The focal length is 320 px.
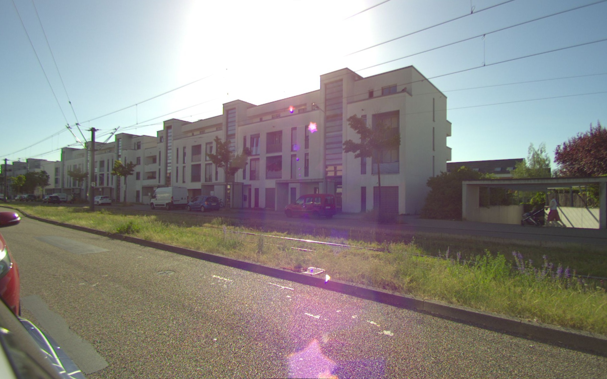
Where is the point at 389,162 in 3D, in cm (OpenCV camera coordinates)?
(808, -227, 2794)

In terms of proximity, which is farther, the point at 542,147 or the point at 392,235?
the point at 542,147

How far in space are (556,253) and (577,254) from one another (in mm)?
544

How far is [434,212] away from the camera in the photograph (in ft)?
71.9

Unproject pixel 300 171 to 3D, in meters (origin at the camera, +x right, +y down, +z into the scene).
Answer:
(0.14, -1.68, 32.53)

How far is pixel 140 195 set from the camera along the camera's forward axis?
58.7 metres

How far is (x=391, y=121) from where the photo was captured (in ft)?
91.5

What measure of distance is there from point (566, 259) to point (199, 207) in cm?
2796

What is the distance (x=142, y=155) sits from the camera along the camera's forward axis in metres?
58.6

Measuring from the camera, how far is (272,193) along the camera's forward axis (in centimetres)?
3504

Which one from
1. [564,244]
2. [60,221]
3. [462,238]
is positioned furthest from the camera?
[60,221]

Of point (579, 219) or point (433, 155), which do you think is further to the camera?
point (433, 155)

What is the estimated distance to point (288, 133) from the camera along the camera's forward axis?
33.7 meters

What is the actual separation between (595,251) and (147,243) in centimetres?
1269

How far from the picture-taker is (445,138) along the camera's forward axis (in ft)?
113

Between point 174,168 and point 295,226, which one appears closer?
point 295,226

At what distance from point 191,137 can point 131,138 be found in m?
23.8

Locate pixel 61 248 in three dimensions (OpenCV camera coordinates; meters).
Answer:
(-6.49, 1.60, 8.63)

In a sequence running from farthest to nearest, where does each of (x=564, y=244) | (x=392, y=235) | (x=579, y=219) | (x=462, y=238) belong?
1. (x=579, y=219)
2. (x=392, y=235)
3. (x=462, y=238)
4. (x=564, y=244)

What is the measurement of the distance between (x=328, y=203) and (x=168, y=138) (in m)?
38.5

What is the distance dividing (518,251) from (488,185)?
1467 centimetres

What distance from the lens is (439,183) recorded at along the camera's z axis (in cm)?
2322

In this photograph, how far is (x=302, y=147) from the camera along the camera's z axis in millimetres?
32419
